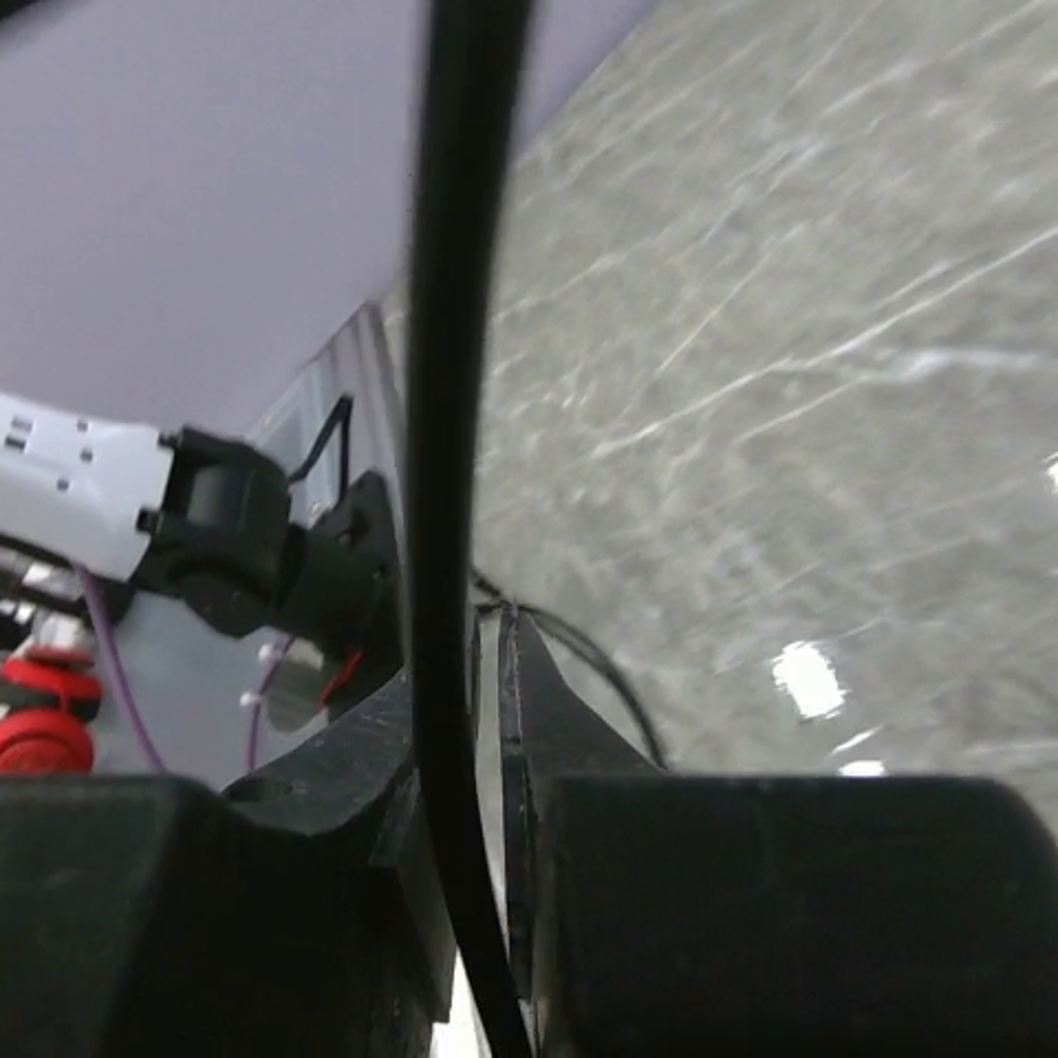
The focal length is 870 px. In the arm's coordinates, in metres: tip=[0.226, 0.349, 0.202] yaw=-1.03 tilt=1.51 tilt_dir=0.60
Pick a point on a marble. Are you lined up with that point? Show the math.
Marble: at (845, 446)
Spot straight below the gripper: (934, 848)
Error right in the picture ≈ 0.008 m (measured parallel to the ground, though from here the point appears left of the landing spot)
Error up in the picture ≈ 0.153 m
Picture right, in the arm's axes = (cos(yaw), sin(yaw)) = (cos(-1.03), sin(-1.03)) = (0.515, -0.857)
Picture up, in the arm's axes = (-sin(yaw), cos(yaw)) = (0.857, 0.515)
Move = error right * picture right + error up * picture up = 0.008 * (0.515, -0.857) + 0.153 * (0.857, 0.515) = (0.135, 0.072) m
New position = tip + move = (0.226, 0.349) + (0.135, 0.072) = (0.361, 0.421) m
Length of the move = sqrt(0.135^2 + 0.072^2) = 0.153 m
Lined up (within 0.02 m)? 0.153 >= 0.02, so no
